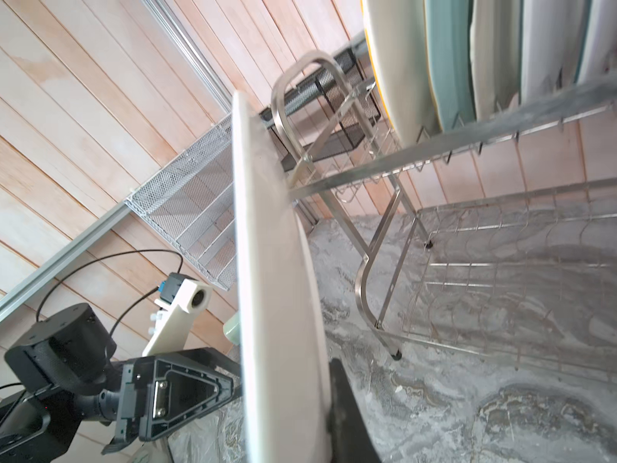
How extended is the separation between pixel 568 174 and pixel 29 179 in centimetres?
102.7

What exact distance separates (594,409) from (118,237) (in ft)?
2.810

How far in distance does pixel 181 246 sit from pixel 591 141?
77.1 cm

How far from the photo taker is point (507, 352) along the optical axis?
1.120ft

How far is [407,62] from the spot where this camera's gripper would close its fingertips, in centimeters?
17.4

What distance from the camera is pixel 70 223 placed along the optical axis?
58.2cm

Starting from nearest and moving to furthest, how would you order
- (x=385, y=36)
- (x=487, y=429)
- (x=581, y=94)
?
(x=581, y=94) → (x=385, y=36) → (x=487, y=429)

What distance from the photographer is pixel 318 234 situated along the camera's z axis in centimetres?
87.3

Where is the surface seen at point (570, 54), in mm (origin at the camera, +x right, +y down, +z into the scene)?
(134, -85, 129)

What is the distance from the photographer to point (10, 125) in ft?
1.724

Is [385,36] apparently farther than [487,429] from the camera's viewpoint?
No

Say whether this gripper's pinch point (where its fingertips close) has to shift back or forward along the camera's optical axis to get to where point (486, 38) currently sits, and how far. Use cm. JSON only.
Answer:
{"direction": "forward", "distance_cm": 4.2}

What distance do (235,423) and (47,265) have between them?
0.492 metres

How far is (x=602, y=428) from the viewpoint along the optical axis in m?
0.256

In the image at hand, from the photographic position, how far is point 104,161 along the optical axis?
2.021 ft

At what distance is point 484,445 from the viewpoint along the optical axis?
11.69 inches

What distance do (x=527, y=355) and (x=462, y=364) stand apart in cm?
7.6

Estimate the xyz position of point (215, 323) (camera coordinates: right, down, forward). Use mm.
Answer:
(-279, 257, 780)

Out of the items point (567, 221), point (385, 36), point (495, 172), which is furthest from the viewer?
point (495, 172)

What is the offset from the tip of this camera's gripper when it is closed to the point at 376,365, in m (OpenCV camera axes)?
(0.115, 0.163, 0.342)

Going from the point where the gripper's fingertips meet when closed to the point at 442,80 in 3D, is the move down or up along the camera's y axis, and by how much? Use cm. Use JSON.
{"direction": "up", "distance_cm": 13.6}

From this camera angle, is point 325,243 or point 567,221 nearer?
point 567,221

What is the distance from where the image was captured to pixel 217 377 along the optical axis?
24.7cm

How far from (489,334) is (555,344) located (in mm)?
68

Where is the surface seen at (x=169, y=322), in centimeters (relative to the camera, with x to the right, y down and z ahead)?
(-15.4, 9.4, 28.8)

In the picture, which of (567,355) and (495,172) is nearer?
(567,355)

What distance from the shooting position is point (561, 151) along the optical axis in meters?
0.415
